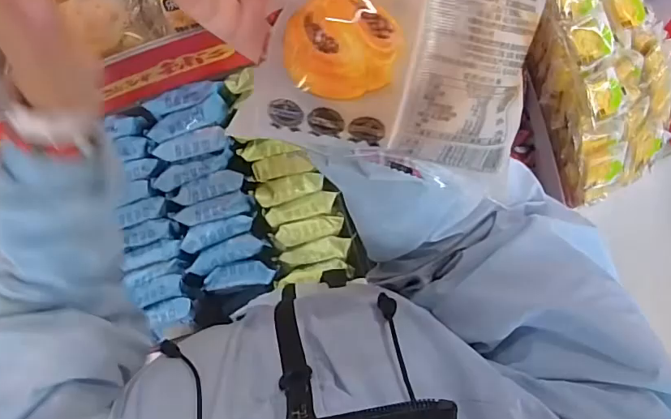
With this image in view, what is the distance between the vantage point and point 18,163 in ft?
0.795

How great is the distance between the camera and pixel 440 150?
0.176 metres

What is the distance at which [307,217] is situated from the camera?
0.560m

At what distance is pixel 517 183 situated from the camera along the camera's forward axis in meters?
0.340

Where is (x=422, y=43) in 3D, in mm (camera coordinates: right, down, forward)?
(28, -50, 145)

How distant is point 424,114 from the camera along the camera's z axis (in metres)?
0.163

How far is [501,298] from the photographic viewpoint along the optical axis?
0.808 ft

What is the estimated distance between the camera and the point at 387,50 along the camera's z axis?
0.482 ft

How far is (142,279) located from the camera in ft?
1.786

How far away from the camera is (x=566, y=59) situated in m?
0.544
